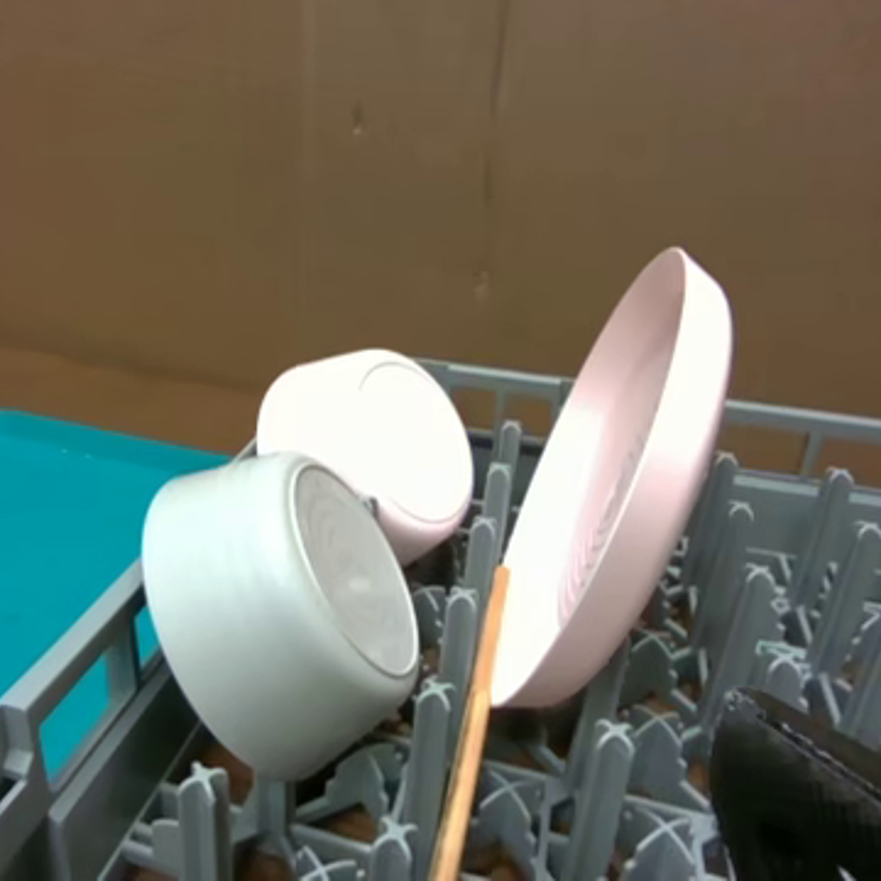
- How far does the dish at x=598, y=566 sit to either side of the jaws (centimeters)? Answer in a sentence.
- Lining my fingers up with the dish at x=598, y=566 takes a sideways move of 7.5 cm right.
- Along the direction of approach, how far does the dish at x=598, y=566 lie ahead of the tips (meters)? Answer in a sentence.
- Looking down the gripper's axis, the fingertips are behind the dish at x=598, y=566 by 0.116 m.
